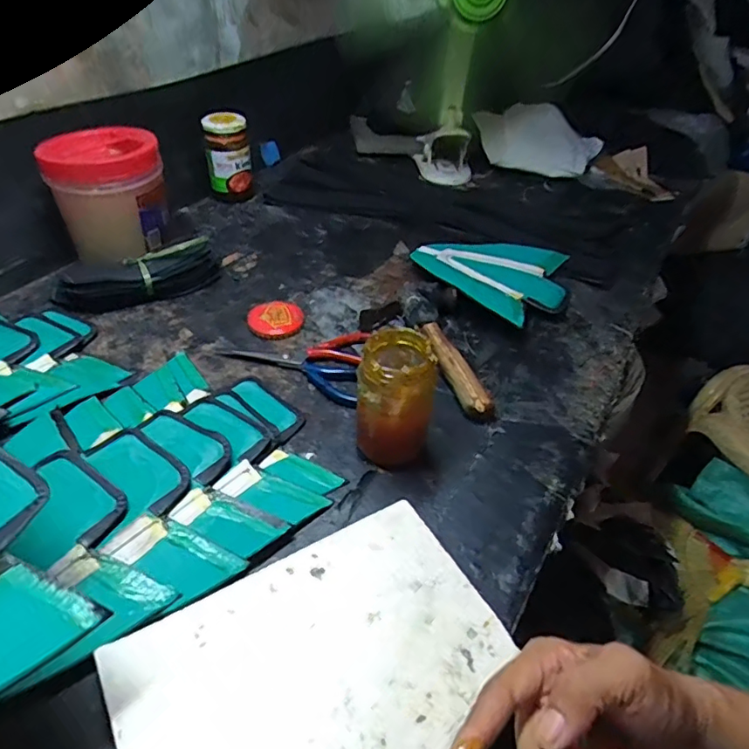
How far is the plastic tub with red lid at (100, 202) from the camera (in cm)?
62.8
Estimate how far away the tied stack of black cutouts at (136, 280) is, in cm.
60.6
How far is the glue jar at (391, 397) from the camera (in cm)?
44.0
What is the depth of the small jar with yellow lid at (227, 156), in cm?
77.8
